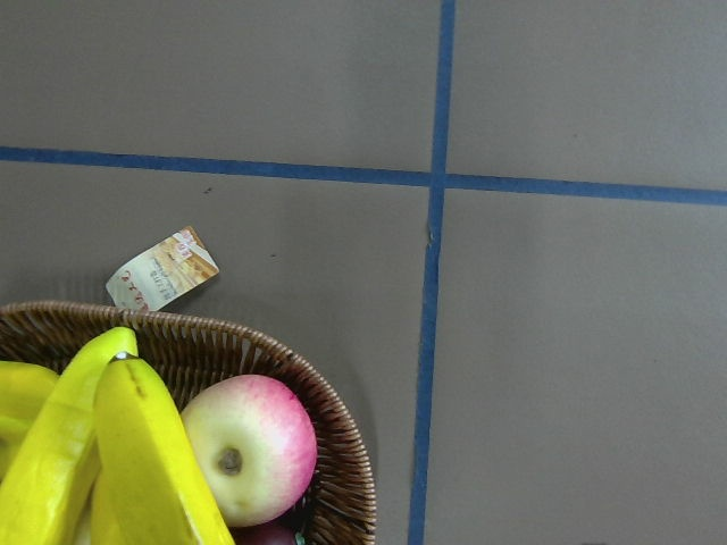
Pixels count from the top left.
point x=136, y=21 depth from viewpoint: 381 mm
point x=640, y=208 distance from lens: 356 mm
lens-to-point x=531, y=125 distance: 363 mm
camera-to-point x=300, y=130 distance: 370 mm
